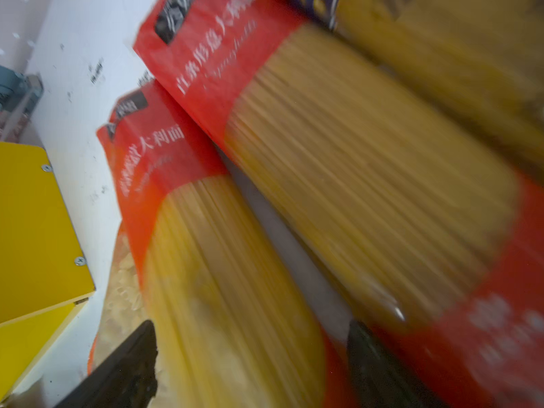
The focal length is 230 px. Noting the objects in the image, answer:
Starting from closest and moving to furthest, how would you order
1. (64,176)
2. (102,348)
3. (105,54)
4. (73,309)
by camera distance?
(102,348)
(105,54)
(73,309)
(64,176)

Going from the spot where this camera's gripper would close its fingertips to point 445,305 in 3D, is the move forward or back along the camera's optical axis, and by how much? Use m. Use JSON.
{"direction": "back", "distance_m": 0.019}

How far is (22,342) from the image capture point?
0.308 meters

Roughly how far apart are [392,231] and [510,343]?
0.039 meters

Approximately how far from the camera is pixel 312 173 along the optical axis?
9.2 centimetres

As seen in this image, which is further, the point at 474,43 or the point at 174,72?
the point at 174,72

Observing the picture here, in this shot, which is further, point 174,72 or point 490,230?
point 174,72

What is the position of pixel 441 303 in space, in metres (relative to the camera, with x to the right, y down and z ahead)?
(0.052, 0.029, 0.077)

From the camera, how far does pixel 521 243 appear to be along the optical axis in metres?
0.072

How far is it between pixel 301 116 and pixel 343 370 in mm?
100

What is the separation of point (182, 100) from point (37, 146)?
0.295 meters

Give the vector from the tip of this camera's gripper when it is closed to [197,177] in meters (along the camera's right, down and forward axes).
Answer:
(-0.030, -0.062, 0.020)

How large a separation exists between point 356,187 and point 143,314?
15.0 cm

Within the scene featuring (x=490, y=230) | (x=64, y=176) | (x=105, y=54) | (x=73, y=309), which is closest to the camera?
(x=490, y=230)

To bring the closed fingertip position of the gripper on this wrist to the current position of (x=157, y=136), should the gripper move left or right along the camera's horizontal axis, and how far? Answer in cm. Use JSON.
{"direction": "left", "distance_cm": 5.9}

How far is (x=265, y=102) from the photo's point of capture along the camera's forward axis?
103 millimetres

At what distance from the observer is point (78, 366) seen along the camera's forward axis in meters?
0.256

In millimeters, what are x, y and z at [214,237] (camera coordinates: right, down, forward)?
(-27, 14, 104)

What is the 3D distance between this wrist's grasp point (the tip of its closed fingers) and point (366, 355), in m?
0.042

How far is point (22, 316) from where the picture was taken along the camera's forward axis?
18.0 cm

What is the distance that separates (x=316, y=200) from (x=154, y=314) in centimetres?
9.6

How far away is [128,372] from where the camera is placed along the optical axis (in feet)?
0.231

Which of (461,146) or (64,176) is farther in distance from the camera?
(64,176)

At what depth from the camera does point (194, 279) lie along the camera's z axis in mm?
101

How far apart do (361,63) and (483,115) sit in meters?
0.044

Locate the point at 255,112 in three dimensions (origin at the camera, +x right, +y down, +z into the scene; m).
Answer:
(-0.008, -0.039, 0.104)

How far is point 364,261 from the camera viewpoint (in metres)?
0.086
